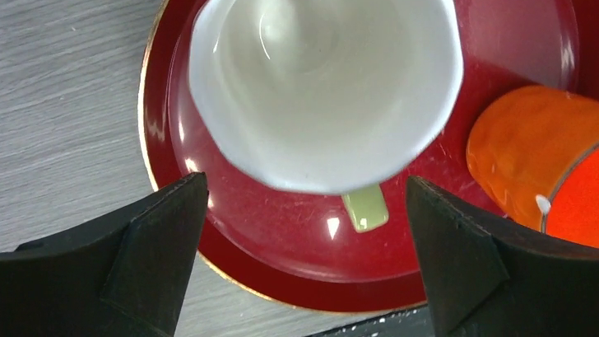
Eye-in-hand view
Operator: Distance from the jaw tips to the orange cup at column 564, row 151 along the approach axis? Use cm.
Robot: 2.6 cm
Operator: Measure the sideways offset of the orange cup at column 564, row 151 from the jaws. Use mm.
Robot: 128 mm to the right
